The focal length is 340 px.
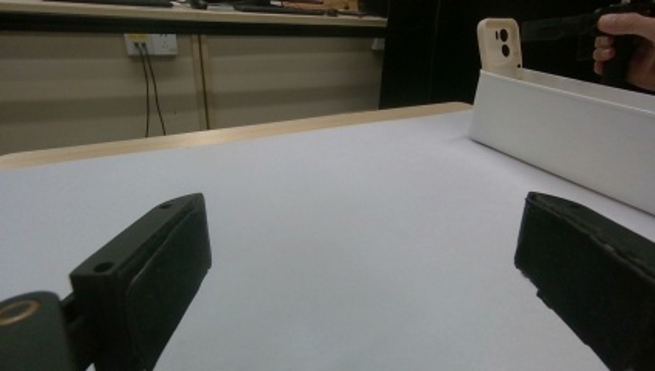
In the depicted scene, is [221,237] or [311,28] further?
[311,28]

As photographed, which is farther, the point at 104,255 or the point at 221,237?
the point at 221,237

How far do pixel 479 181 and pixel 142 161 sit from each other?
14.14 inches

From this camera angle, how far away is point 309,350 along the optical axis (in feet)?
0.597

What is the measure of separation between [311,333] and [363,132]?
321mm

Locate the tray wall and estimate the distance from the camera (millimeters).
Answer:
(564, 139), 371 millimeters

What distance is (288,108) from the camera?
1.689m

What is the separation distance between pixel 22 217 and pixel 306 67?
1509 mm

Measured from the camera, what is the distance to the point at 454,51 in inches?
53.30

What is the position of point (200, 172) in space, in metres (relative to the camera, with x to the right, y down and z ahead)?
(-0.128, -0.014, 0.336)

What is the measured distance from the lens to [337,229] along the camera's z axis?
277mm

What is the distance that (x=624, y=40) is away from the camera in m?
0.391

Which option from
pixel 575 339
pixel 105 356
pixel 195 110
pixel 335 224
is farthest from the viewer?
pixel 195 110

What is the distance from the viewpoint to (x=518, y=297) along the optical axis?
22.6 cm

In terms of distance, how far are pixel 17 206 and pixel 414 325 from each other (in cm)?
31.4

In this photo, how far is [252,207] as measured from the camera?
294mm

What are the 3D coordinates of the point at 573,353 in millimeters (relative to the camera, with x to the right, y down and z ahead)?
(142, 97, 192)

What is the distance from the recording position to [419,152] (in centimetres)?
42.6
